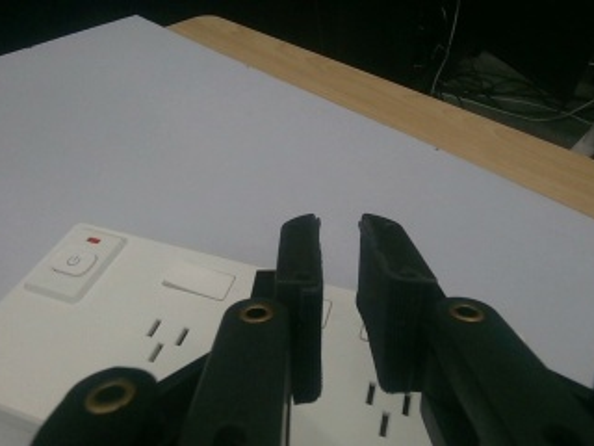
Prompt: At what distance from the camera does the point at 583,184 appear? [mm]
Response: 284 mm

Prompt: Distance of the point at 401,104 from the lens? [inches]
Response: 14.3 in

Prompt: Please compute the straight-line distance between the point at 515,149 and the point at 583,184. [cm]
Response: 5.4 cm

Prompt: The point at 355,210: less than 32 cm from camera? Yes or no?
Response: Yes

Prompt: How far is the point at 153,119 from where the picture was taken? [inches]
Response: 12.3 in

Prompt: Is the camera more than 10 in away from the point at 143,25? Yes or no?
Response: Yes

